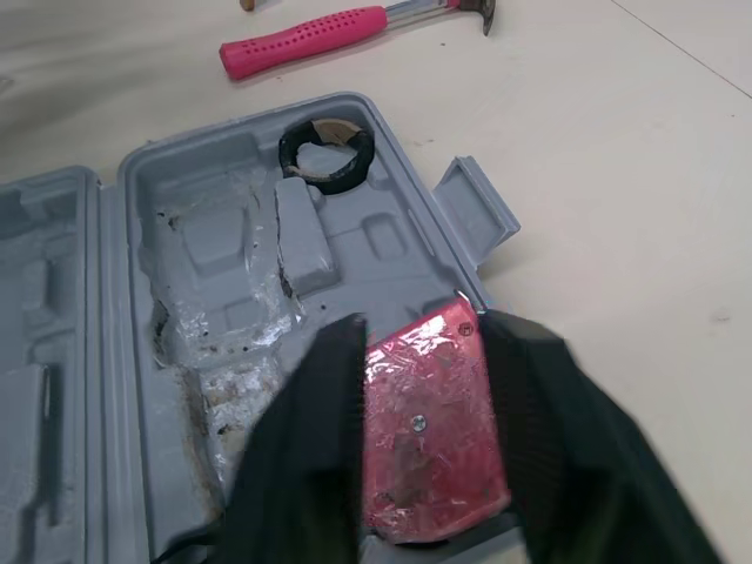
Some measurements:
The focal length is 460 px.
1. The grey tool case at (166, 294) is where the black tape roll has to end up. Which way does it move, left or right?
Left
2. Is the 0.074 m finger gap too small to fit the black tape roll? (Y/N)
N
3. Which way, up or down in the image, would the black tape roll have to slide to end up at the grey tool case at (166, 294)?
Down
